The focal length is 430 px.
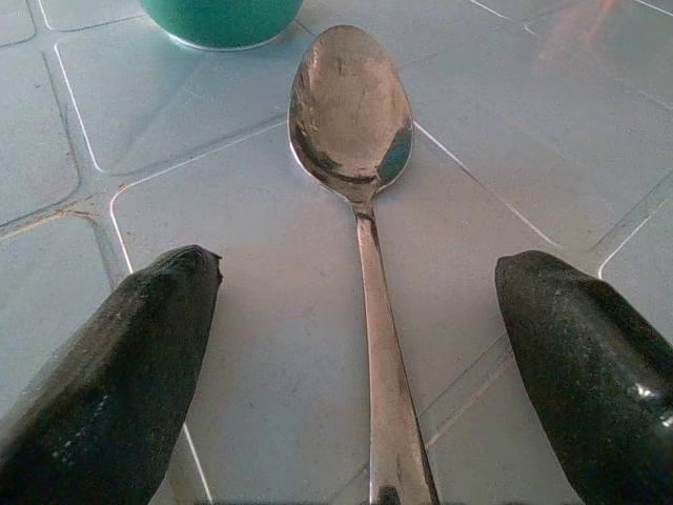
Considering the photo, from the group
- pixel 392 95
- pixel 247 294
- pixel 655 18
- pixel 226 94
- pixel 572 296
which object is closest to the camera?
pixel 572 296

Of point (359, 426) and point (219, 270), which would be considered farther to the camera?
point (219, 270)

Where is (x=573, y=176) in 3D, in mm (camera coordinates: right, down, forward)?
(80, -24, 143)

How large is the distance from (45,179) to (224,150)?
0.05 metres

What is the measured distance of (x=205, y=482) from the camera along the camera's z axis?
0.259 feet

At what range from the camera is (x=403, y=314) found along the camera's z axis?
10.4 cm

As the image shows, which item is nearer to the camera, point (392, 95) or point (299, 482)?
point (299, 482)

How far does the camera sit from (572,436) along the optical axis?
7.0 cm

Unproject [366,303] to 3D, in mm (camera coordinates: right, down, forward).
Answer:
(7, 14, 104)

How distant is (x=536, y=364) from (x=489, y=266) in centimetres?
3.6

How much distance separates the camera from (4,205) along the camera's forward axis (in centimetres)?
12.0

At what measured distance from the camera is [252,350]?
96 mm

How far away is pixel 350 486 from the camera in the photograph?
8.0 centimetres

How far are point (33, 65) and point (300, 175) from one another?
12.5cm

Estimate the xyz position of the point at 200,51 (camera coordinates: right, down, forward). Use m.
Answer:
(-0.059, -0.084, 0.181)

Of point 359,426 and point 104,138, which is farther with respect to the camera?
point 104,138

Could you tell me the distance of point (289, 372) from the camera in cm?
9.3

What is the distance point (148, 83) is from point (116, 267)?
0.09 metres

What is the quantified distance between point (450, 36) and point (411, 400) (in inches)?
7.14

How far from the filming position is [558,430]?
74mm

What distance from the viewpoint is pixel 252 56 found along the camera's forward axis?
0.590 feet

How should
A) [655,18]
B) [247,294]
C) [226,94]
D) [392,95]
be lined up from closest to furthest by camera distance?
1. [247,294]
2. [392,95]
3. [226,94]
4. [655,18]

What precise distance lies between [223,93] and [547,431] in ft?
0.49
